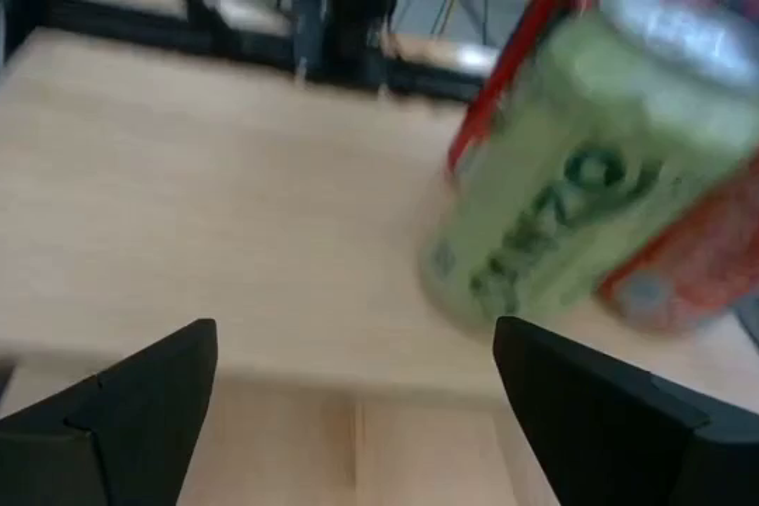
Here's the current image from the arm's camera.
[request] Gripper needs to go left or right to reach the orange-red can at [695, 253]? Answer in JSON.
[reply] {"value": "right"}
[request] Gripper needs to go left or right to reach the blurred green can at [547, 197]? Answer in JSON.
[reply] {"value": "right"}
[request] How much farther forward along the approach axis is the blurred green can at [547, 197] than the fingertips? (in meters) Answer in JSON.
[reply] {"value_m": 0.046}
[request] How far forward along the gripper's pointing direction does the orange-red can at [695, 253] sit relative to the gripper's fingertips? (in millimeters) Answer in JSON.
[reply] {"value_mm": 81}
